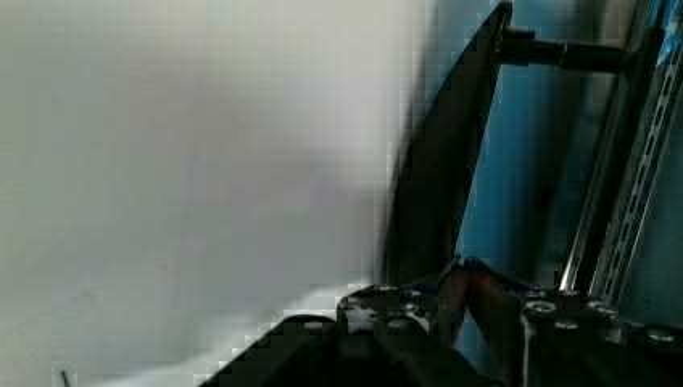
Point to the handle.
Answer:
[438, 186]

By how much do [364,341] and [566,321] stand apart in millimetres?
45

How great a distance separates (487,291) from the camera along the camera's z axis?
5.83 inches

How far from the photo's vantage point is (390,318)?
11.9 centimetres

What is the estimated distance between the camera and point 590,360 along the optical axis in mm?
88

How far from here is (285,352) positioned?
10.6cm

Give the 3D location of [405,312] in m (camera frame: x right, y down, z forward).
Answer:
(0.015, 0.031, 0.126)

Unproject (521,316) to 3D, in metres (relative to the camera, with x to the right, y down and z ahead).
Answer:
(0.042, 0.031, 0.122)

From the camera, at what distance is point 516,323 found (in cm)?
12.5

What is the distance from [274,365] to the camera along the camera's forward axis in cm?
10.2

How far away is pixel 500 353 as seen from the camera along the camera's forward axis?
142mm

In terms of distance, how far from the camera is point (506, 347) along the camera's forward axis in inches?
5.42
